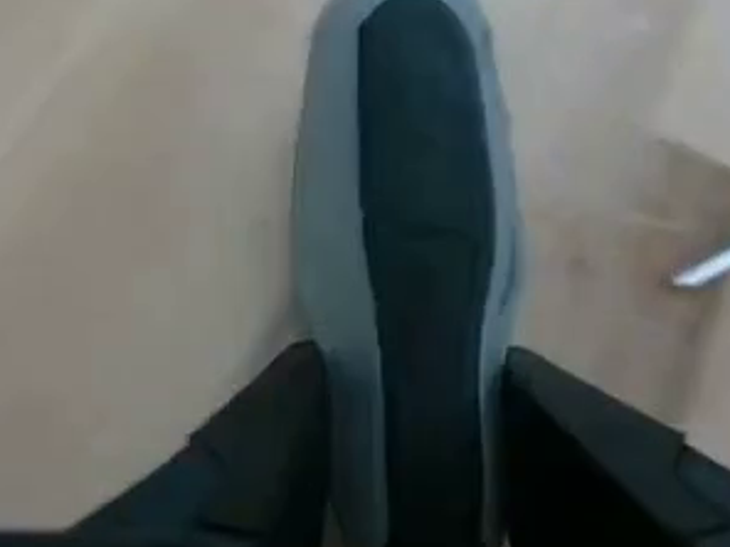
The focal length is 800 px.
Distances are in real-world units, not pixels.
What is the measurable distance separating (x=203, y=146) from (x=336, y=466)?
5.2 cm

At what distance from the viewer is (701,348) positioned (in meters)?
0.112

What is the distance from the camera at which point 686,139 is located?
0.124 m

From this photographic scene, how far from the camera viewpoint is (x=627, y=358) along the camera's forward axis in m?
0.111

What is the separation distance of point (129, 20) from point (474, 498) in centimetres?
8.9

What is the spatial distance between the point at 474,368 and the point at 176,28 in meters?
0.073

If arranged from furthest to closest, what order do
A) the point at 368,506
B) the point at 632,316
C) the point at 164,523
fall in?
the point at 632,316 → the point at 368,506 → the point at 164,523

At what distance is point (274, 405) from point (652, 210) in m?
0.067

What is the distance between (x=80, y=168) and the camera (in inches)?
4.52

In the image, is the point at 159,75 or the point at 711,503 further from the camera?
the point at 159,75

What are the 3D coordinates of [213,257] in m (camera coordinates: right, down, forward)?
(-0.021, -0.002, 0.112)

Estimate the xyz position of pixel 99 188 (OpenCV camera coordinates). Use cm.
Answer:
(-3.8, -1.2, 11.4)

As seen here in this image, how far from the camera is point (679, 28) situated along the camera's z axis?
13.2cm

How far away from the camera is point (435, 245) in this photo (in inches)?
3.72

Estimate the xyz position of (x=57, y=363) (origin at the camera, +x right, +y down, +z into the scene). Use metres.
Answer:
(-0.041, 0.012, 0.105)

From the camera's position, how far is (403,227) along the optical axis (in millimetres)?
95

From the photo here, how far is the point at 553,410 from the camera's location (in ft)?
0.276

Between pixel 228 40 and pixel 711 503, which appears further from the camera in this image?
pixel 228 40

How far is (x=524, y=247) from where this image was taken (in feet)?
0.379

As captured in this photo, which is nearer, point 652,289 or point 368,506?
point 368,506

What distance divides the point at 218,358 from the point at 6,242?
3.5 cm

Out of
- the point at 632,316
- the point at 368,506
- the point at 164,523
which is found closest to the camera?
the point at 164,523

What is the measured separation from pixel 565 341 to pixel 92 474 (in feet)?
0.213
